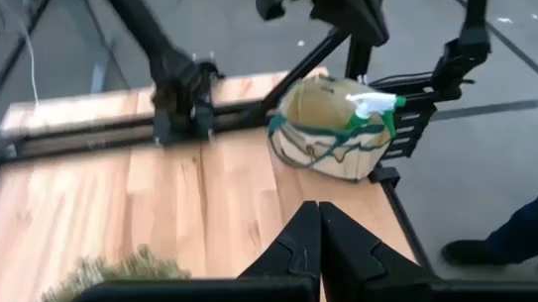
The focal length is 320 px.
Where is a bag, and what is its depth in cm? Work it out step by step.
Location: (314, 145)
Edge pixels: (278, 113), (391, 140)
Size in pixels = √((391 - 278)² + (140 - 113)²) = 116 px
Actual size ≈ 19.6 cm
Depth = focal length × actual size / size in pixels = 320 × 19.6 / 116 = 54.1 cm
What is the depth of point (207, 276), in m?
0.502
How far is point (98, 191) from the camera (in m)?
0.599
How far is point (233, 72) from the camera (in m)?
2.253
